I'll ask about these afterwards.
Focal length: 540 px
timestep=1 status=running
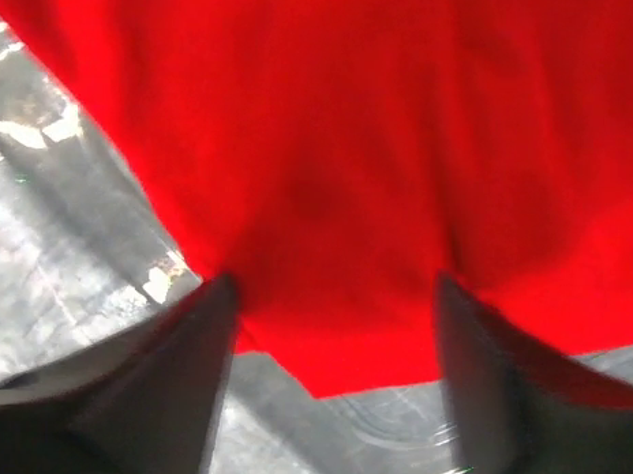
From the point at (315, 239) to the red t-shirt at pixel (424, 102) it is 47 mm.
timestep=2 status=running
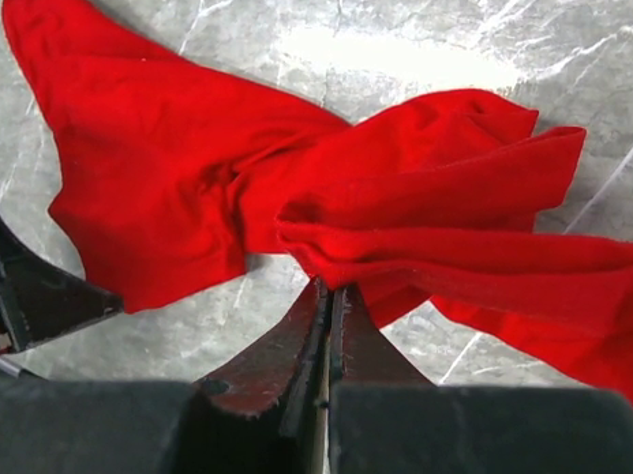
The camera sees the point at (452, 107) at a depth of 293 mm.
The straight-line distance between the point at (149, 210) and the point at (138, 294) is 81 mm.
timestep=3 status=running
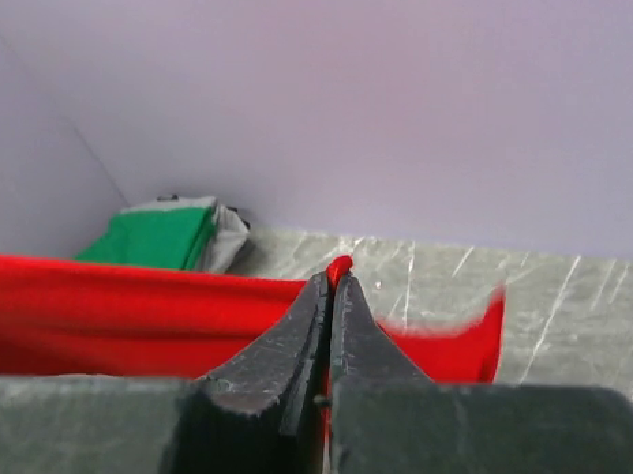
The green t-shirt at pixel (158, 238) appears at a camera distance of 849 mm.
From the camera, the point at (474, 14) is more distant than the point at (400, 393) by 500 mm.
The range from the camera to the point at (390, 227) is 843 mm.
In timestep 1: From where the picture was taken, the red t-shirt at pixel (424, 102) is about 128 mm away.
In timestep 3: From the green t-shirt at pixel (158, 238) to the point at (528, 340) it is 559 mm.
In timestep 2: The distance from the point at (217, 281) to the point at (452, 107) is 212 mm.
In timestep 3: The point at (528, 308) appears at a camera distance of 703 mm.
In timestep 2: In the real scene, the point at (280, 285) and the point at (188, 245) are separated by 73 mm, point to point.
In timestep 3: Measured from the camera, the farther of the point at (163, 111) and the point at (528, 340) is the point at (163, 111).
